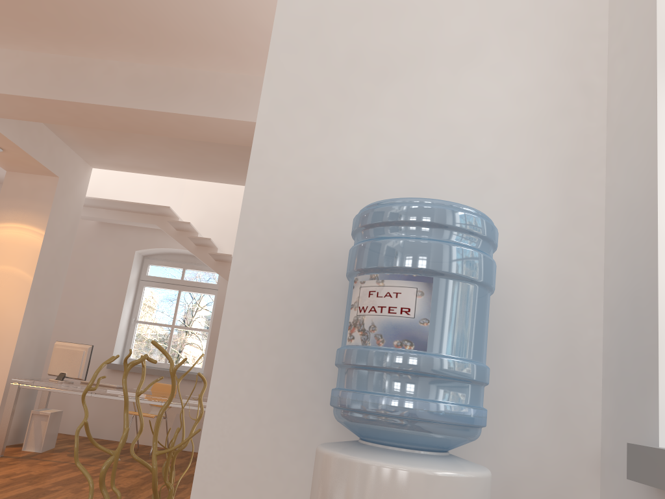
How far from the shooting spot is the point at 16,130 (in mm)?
5738

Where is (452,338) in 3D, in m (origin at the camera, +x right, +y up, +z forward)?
(0.27, -0.20, 1.28)

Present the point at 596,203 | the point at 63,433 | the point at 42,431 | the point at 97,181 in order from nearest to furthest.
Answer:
the point at 596,203, the point at 42,431, the point at 63,433, the point at 97,181

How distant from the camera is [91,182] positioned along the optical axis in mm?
8669

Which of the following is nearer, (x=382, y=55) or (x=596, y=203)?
(x=596, y=203)

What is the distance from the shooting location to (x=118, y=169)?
732cm

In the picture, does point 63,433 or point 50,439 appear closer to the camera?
point 50,439

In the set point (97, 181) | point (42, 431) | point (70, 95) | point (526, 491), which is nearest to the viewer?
point (526, 491)

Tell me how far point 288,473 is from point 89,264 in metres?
7.57

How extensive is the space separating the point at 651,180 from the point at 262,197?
1097 mm

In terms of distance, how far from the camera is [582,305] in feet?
5.61

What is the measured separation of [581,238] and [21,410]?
6.58 meters

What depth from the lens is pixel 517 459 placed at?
5.28ft

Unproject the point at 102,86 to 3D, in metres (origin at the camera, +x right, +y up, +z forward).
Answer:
(-1.86, 1.32, 4.64)

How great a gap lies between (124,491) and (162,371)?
3.20 m

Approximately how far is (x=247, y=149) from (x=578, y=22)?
15.0 ft

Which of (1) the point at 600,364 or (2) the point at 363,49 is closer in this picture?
(1) the point at 600,364

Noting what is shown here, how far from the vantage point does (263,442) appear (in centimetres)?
163

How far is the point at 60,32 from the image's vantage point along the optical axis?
439 cm

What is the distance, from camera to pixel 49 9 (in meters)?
4.12

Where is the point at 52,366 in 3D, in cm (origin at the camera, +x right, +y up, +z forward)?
(-305, -127, 626)

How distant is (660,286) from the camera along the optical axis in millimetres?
1412

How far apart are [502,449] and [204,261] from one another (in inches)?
253
